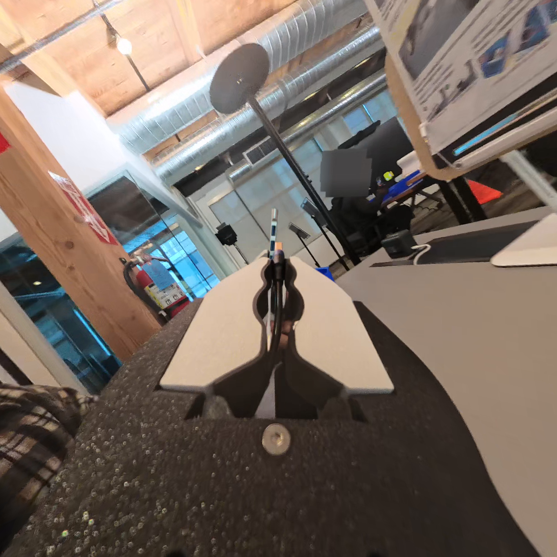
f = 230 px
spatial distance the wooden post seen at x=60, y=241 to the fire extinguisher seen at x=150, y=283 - 30.9 centimeters
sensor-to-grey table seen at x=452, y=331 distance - 28.5 centimeters
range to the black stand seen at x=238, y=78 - 131.9 centimeters
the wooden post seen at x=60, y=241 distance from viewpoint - 77.6 centimeters
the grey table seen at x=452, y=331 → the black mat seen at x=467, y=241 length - 30.2 centimeters
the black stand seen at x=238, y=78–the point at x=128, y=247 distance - 365.4 centimeters
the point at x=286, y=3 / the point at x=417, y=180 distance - 266.9 centimeters
